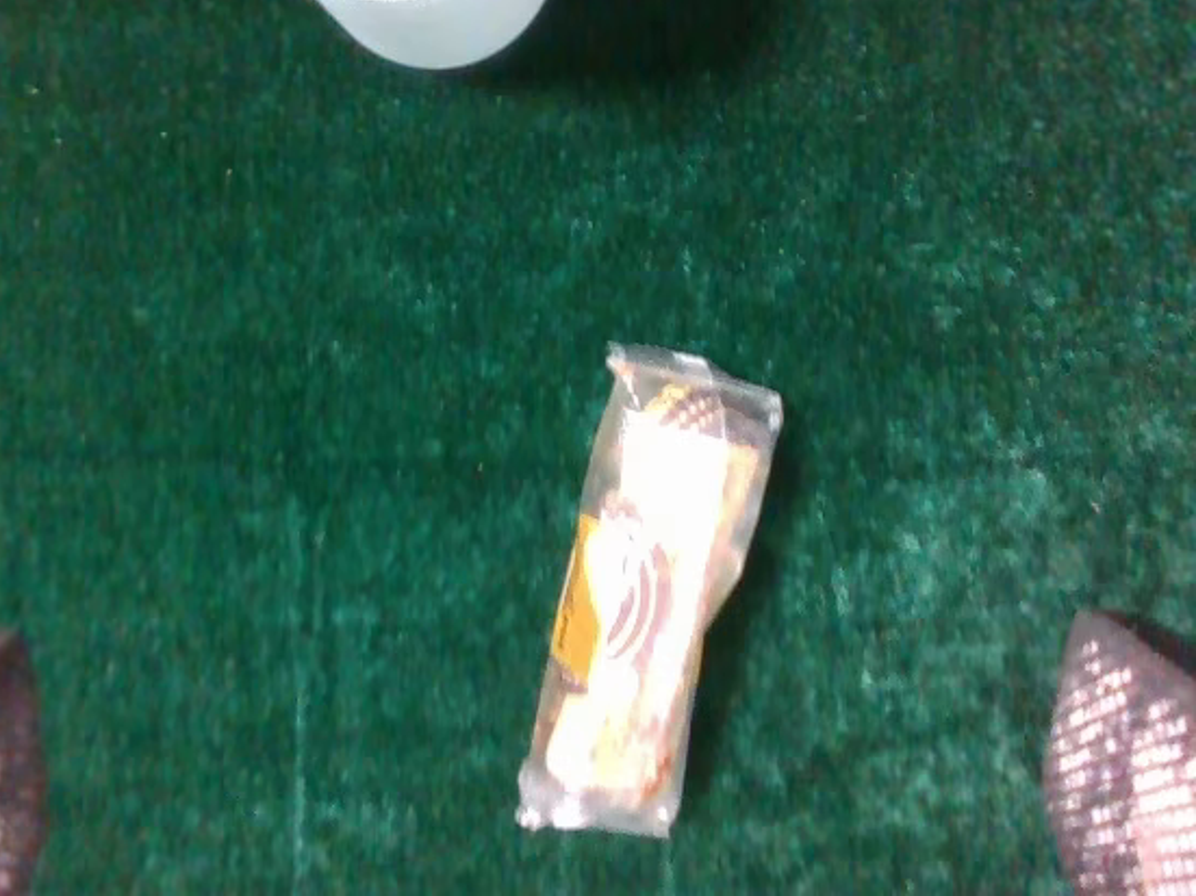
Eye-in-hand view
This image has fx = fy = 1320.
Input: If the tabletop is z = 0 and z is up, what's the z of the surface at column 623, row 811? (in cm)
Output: Measured up from the tabletop, the surface at column 623, row 811 is at 2.7 cm.
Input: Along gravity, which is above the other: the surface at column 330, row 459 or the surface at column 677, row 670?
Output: The one that's higher is the surface at column 677, row 670.
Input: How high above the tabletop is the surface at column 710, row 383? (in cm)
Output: Measured up from the tabletop, the surface at column 710, row 383 is at 2.0 cm.
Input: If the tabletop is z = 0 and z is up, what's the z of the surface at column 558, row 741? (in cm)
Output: Relative to the tabletop, the height of the surface at column 558, row 741 is 3.2 cm.
